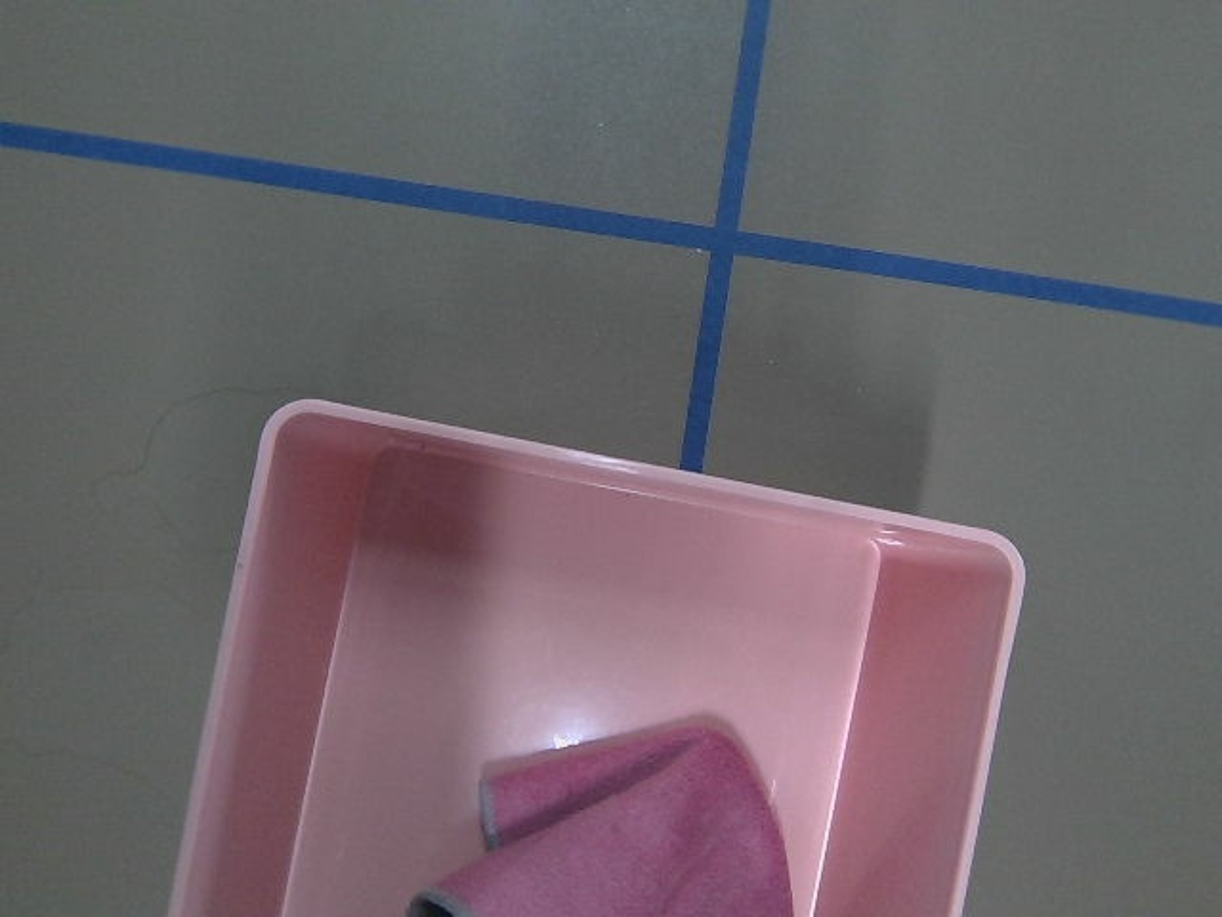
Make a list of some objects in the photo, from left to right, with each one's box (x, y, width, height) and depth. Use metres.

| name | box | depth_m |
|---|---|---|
| pink plastic bin | [170, 401, 853, 516] | 0.375 |
| pink cloth | [409, 728, 383, 189] | 0.349 |

